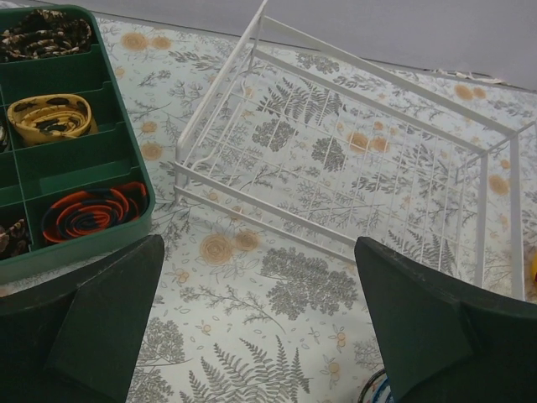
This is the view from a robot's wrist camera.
How should I move, left or right, to get my gripper in line with the white dish rack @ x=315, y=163?
a: right b: left
a: right
Is the dark green compartmented tray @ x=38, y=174 on the gripper's right or left side?
a: left b: right
a: left
Depth reading at the white dish rack?
a: 32.6 cm b: 75.0 cm c: 49.5 cm
c: 49.5 cm
Need depth of the dark green compartmented tray from the camera.
a: 21.6 cm b: 116.0 cm c: 37.8 cm d: 66.2 cm
c: 37.8 cm
